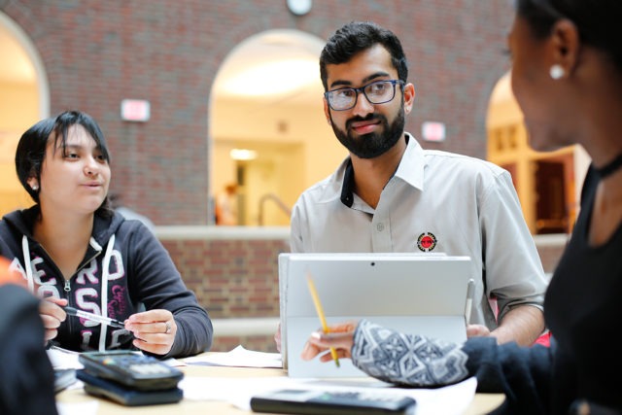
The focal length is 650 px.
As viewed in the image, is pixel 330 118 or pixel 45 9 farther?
pixel 45 9

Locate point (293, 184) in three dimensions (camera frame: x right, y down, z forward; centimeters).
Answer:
(-35, -48, 1335)

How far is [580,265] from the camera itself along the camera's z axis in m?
1.02

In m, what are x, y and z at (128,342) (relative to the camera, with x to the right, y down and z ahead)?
(-0.58, 0.43, 2.07)

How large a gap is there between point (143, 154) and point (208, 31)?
62.5 inches

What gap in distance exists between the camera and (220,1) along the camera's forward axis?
7.40 m

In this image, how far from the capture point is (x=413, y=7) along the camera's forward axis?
8.23 meters

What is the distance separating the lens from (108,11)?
22.8 feet

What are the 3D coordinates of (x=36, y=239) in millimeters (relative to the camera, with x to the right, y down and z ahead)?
(-895, 105, 2131)

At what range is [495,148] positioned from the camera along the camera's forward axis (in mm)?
13727

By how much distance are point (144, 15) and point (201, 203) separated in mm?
2128

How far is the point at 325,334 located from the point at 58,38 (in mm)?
6374

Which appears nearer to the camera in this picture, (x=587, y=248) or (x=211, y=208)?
(x=587, y=248)

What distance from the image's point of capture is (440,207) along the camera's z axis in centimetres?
207

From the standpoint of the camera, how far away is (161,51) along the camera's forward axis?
7.14 meters

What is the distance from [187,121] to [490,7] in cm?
437

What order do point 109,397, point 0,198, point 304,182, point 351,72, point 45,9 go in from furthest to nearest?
point 304,182
point 0,198
point 45,9
point 351,72
point 109,397

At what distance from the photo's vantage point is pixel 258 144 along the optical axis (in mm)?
13258

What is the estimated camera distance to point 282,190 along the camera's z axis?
1365 cm

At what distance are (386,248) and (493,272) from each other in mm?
339

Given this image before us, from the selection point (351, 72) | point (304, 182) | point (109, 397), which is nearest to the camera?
point (109, 397)

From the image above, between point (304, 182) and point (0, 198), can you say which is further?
point (304, 182)

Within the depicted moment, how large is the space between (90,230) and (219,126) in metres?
10.5
